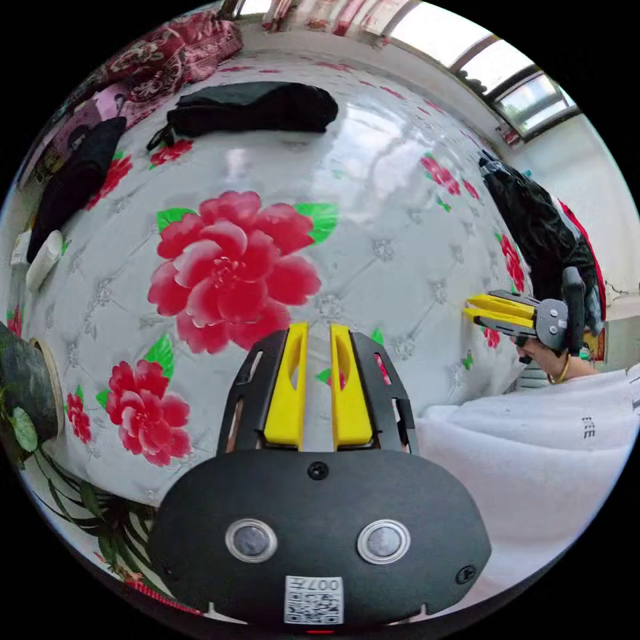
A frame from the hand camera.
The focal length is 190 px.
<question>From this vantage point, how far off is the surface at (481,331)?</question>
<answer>~10.5 in</answer>
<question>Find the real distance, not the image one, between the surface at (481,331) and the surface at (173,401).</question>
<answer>~18.3 in</answer>
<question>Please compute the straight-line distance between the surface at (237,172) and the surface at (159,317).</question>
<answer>~7.9 in</answer>
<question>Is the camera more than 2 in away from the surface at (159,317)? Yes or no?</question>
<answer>Yes</answer>
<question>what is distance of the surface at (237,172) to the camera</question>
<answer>~7.1 in</answer>
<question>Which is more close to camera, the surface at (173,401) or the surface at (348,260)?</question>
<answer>The surface at (173,401)</answer>
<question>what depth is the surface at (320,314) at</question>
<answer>~7.5 in</answer>
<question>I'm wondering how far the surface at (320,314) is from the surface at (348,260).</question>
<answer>~2.9 in</answer>
